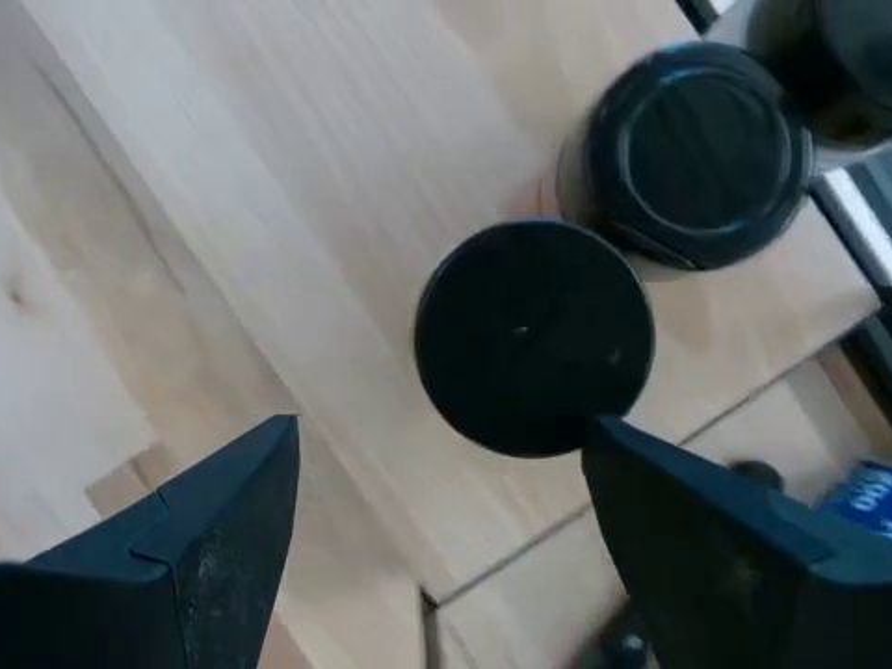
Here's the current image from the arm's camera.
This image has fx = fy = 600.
<question>If the black lid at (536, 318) and the black-lidded jar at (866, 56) were packed into a tray keeping their left-to-right order from the photo, which end would the black-lidded jar go in, right or left?</question>
<answer>Right</answer>
<question>Scanning the photo from right to left, which object comes up first: the black-lidded jar or the black lid?</question>
<answer>The black-lidded jar</answer>
